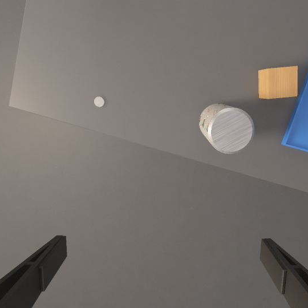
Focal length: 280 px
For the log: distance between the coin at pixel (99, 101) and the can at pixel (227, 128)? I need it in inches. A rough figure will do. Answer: 9 inches.
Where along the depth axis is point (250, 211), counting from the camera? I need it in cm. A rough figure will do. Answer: 129 centimetres.
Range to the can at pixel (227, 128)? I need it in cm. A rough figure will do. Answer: 39 centimetres.
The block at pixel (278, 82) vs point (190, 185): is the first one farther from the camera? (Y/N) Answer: N.
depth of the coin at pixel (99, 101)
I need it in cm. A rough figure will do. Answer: 51 centimetres.
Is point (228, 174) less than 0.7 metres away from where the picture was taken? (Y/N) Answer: N.
